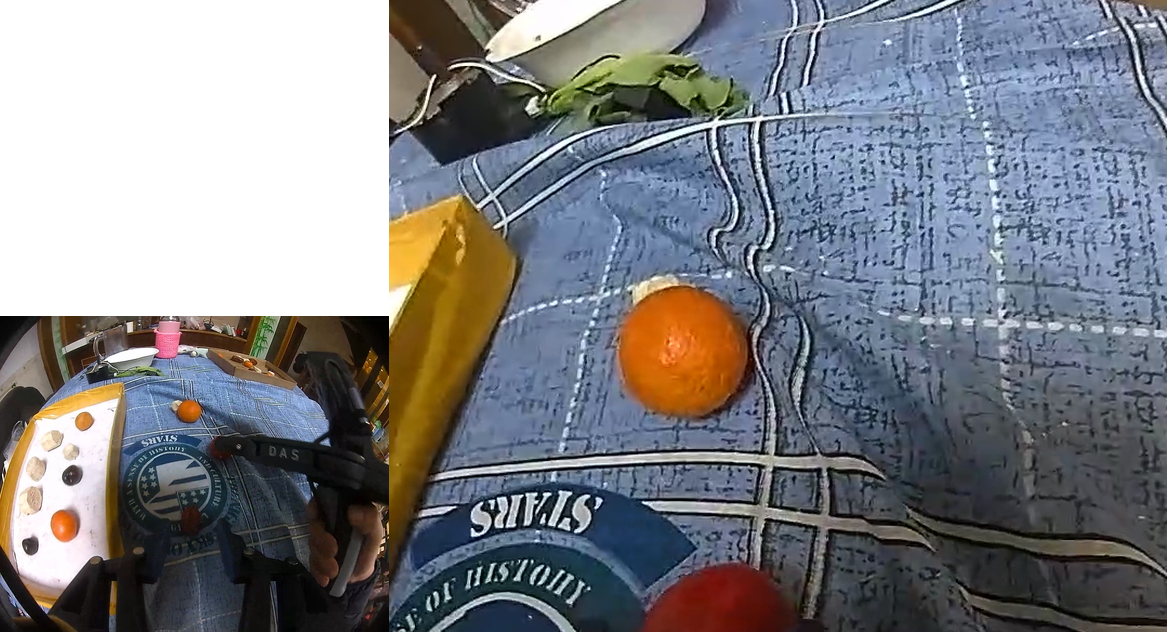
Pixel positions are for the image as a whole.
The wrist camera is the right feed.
the loose orange tangerine at pixel 686,352 / pixel 1060,296 distance:
3.8 inches
distance camera to the loose orange tangerine at pixel 686,352:
6.4 inches
pixel 871,477 camera distance:
5.7 inches
